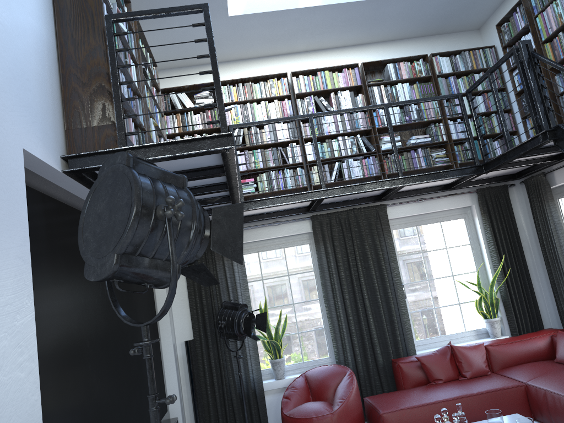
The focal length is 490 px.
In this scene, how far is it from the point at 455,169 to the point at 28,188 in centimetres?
412

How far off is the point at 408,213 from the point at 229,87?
2.69m

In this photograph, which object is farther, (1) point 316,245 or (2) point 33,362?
(1) point 316,245

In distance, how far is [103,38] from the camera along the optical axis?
292 cm

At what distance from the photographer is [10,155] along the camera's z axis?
2065 millimetres

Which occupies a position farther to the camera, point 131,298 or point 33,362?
point 131,298

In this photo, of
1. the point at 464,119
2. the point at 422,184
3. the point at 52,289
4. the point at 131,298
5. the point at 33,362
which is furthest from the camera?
the point at 422,184

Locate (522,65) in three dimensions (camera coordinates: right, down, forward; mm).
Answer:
(2131, -1120, 4315)

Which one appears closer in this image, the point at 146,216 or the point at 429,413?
the point at 146,216

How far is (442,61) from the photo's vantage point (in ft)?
20.2

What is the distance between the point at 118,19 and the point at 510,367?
511 cm

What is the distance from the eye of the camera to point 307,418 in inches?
181

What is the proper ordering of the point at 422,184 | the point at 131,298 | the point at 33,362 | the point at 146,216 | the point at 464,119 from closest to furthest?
1. the point at 146,216
2. the point at 33,362
3. the point at 131,298
4. the point at 464,119
5. the point at 422,184

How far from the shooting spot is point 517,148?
4548 millimetres

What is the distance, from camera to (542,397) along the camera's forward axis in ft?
14.3

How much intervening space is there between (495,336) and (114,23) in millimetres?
5226

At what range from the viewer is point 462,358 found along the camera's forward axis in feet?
16.7

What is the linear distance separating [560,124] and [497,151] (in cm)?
199

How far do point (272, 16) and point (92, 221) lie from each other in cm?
446

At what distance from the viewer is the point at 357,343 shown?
5.55 meters

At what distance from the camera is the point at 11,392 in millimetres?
1781

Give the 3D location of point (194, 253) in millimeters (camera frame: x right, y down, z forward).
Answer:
(-269, 189, 1505)

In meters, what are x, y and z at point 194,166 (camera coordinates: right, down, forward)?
(-0.59, -0.17, 3.29)
